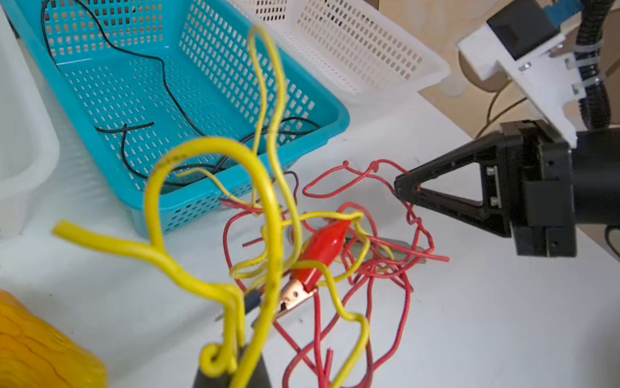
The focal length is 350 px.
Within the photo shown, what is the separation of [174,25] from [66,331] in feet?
1.37

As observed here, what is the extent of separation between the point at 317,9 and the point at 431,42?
9.70 inches

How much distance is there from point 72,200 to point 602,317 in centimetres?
62.2

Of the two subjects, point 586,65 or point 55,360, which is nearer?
point 55,360

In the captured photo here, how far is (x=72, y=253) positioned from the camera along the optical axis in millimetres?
280

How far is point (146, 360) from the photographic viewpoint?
0.863 feet

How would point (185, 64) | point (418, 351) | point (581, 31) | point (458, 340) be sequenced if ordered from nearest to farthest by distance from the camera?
point (581, 31)
point (418, 351)
point (458, 340)
point (185, 64)

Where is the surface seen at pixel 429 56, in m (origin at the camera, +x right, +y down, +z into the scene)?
(0.175, -0.201, 0.583)

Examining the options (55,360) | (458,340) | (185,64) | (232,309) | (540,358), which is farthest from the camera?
(185,64)

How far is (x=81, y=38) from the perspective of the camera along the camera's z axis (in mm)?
400

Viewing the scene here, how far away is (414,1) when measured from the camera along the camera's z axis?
76.0 cm

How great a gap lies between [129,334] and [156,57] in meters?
0.38

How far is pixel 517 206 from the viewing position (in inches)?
10.38

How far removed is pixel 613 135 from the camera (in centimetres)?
25.4

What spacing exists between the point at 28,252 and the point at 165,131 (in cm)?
19.8

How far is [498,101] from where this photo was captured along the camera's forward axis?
71.8cm

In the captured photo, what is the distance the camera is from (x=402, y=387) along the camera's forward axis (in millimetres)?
349

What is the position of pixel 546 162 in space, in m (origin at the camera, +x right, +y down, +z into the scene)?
(0.129, -0.019, 0.234)

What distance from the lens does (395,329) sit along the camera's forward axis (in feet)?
1.25

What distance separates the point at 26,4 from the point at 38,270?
0.951ft

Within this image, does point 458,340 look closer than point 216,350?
No

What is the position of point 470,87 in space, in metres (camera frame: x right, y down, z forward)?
(0.292, -0.192, 0.741)

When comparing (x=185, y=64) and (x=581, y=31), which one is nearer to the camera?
(x=581, y=31)
